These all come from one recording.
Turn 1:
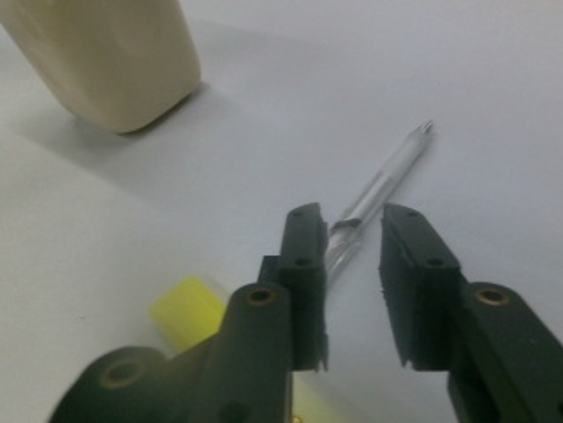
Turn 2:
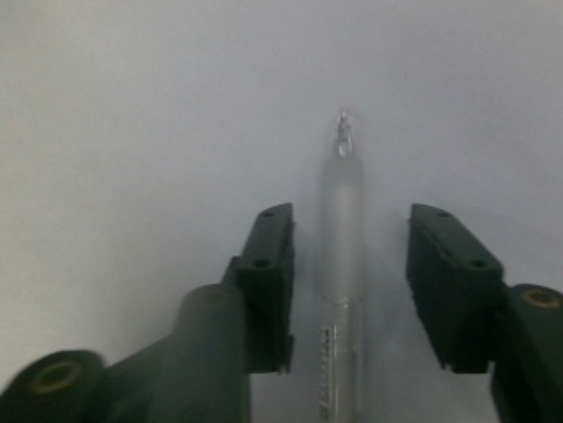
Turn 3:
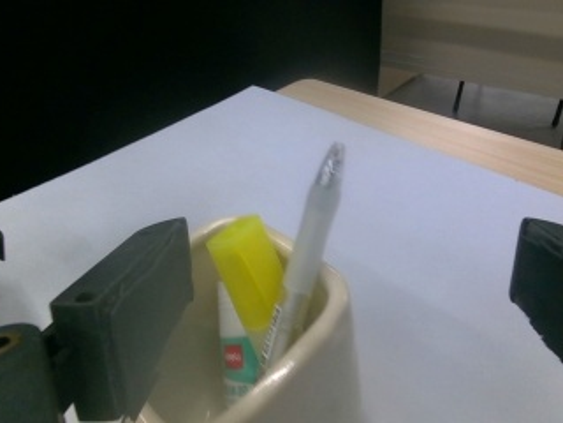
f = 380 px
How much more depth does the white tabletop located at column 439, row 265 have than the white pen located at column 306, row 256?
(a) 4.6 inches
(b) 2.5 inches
a
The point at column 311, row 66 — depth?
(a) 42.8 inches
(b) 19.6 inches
a
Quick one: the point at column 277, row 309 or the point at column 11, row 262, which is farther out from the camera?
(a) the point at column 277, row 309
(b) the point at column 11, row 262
b
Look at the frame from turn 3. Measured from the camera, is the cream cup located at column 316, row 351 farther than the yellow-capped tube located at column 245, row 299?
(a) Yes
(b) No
b
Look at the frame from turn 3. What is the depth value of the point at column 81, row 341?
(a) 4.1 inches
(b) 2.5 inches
b
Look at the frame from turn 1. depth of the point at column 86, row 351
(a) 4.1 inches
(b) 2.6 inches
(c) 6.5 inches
c
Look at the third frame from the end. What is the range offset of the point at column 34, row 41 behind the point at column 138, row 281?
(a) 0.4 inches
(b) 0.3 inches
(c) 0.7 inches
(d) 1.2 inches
d
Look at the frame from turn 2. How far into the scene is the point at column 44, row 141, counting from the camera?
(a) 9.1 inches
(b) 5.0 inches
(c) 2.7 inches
b
